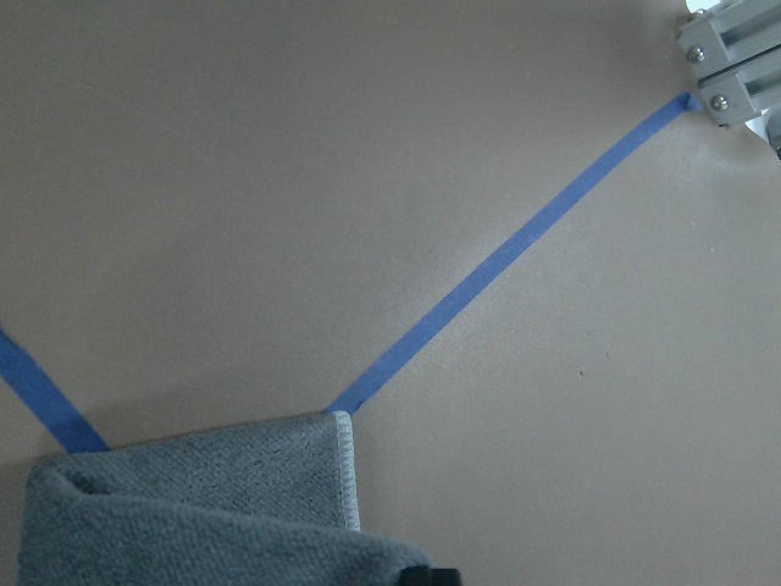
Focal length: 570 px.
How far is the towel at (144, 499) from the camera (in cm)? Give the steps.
Physical size ≈ 11.6 cm
Opposite edges: (27, 499), (355, 499)
Size in pixels = 355 - 27 = 328 px
Depth = focal length × physical size / size in pixels = 570 × 11.6 / 328 = 20.2 cm
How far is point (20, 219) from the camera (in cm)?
19.0
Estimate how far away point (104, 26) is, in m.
0.21
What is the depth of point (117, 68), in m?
0.21
